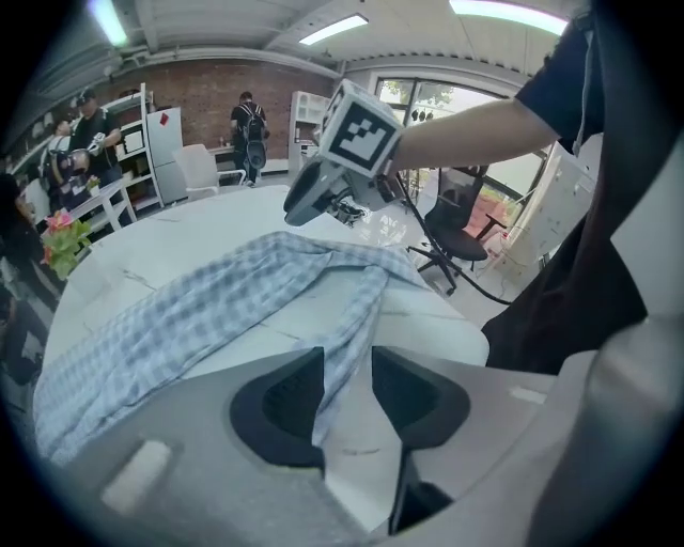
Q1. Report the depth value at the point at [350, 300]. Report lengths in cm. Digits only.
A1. 21.0

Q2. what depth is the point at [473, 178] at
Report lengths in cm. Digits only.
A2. 109.4

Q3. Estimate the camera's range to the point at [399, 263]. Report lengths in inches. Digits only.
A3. 9.8

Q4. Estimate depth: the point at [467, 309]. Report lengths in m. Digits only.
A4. 1.243

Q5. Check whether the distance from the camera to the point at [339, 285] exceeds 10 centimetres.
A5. Yes.

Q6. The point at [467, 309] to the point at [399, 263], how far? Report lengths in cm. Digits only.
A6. 148.5

